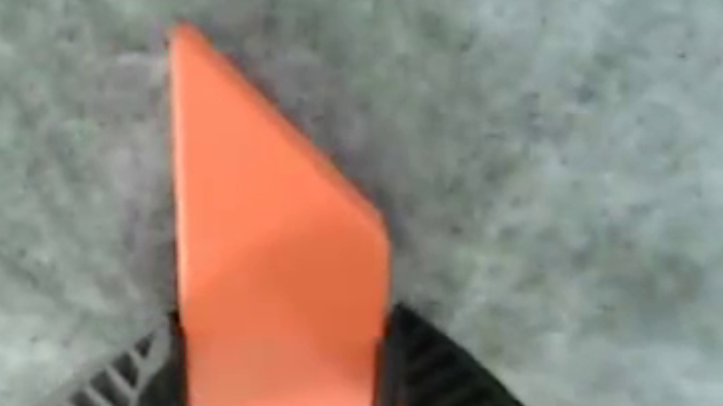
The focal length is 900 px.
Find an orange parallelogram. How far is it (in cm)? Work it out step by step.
Position in the image: (279, 245)
Edges: (180, 290), (387, 283)
Size in pixels = √((387 - 180)² + (290 - 283)²) = 207 px
Actual size ≈ 2.7 cm
Distance = focal length × actual size / size in pixels = 900 × 2.7 / 207 = 11.7 cm
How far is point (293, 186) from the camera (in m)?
0.108
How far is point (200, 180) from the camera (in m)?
0.109
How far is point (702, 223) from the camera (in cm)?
11.7
